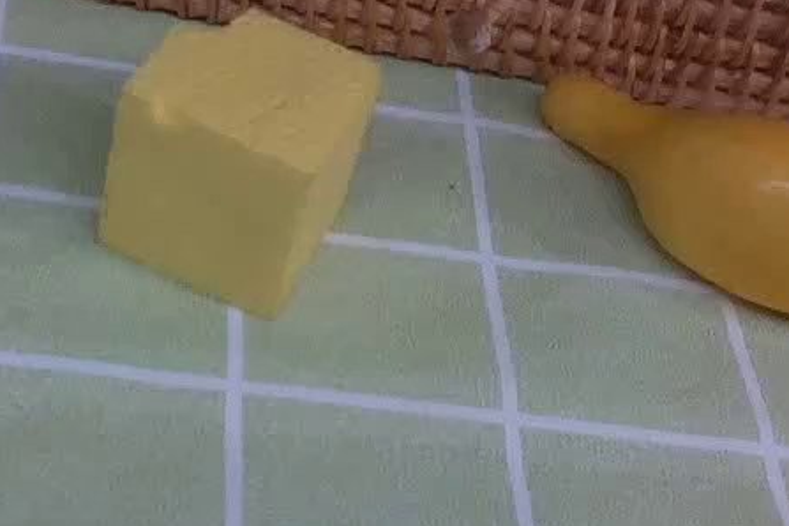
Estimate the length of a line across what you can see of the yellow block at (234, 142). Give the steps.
True size ≈ 4.7 cm
Opposite edges: (176, 280), (285, 23)
Size in the image = √((285 − 176)² + (280 − 23)²) = 279 px
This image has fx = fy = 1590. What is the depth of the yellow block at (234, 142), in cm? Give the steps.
Distance = focal length × true size / size in the image = 1590 × 4.7 / 279 = 26.8 cm
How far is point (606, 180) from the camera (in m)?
0.331
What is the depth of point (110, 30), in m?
0.313
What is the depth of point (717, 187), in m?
0.291
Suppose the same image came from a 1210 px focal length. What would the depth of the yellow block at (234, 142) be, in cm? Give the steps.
Distance = focal length × true size / size in the image = 1210 × 4.7 / 279 = 20.4 cm
